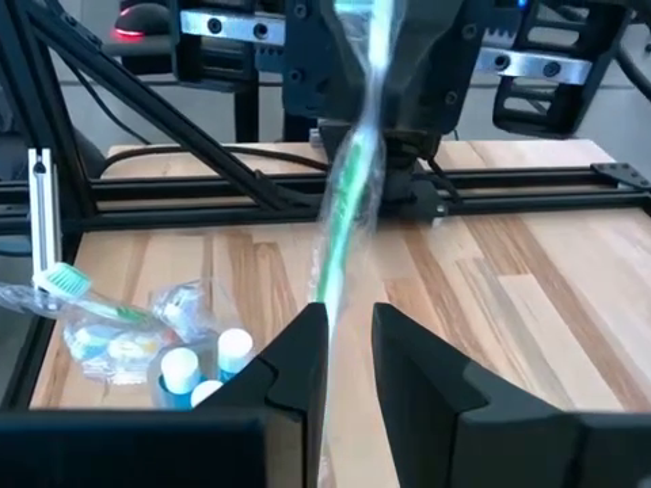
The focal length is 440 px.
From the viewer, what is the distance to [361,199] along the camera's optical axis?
129 mm

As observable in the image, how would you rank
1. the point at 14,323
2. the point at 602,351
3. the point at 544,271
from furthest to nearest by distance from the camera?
the point at 14,323 > the point at 544,271 > the point at 602,351

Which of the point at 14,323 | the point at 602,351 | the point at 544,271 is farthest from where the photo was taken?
the point at 14,323

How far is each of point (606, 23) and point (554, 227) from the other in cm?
44.6

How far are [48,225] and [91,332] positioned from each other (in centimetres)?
25.9

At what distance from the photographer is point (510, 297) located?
477mm

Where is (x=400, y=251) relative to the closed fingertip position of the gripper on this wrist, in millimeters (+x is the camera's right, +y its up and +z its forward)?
(80, 10, 403)

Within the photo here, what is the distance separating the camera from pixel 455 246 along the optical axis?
52.8cm

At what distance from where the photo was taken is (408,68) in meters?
0.129

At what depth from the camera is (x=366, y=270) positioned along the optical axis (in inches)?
19.09

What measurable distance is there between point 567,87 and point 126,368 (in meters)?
0.224

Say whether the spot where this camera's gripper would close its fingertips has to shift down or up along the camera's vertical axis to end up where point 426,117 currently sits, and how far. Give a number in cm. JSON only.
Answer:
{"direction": "up", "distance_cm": 7.1}

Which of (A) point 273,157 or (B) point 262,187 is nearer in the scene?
(B) point 262,187

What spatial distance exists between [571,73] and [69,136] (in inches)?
16.50

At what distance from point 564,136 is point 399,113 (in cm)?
11.2

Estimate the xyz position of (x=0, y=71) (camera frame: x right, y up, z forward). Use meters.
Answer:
(-0.273, 0.145, 0.355)

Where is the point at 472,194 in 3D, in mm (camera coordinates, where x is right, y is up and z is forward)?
(191, 65, 582)

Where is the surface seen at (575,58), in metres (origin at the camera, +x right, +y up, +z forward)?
(0.102, 0.075, 0.182)

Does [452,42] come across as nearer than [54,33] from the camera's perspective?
Yes

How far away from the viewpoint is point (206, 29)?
18.7cm

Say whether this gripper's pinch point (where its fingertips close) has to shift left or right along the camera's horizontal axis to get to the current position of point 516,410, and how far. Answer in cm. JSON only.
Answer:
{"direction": "right", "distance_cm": 1.9}

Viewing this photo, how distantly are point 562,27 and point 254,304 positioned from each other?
337mm

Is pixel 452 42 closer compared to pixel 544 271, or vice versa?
pixel 452 42

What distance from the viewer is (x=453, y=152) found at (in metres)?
0.681

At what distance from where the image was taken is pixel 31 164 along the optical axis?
15.96 inches

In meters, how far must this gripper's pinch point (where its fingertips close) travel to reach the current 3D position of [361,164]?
0.045

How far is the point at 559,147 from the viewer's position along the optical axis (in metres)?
0.722
